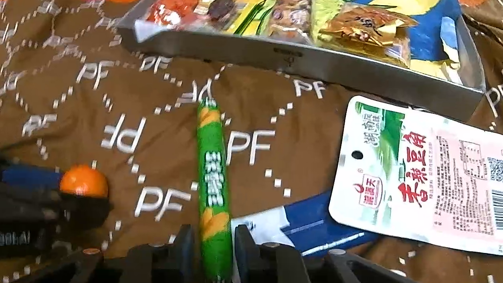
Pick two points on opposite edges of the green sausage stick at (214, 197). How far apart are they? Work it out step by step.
True size ~ 1.6 cm
Opposite edges: (199, 198), (228, 197)
Size in pixels = sqrt((228 - 199)**2 + (198 - 197)**2) = 29 px
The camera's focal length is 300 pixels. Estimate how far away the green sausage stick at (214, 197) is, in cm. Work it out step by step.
Distance from the camera = focal length * true size / size in pixels = 300 * 1.6 / 29 = 16.6 cm
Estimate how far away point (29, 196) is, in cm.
11.2
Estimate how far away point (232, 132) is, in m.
0.208
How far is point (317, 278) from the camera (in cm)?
8.7
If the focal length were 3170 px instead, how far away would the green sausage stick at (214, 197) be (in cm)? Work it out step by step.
Distance from the camera = focal length * true size / size in pixels = 3170 * 1.6 / 29 = 174.9 cm
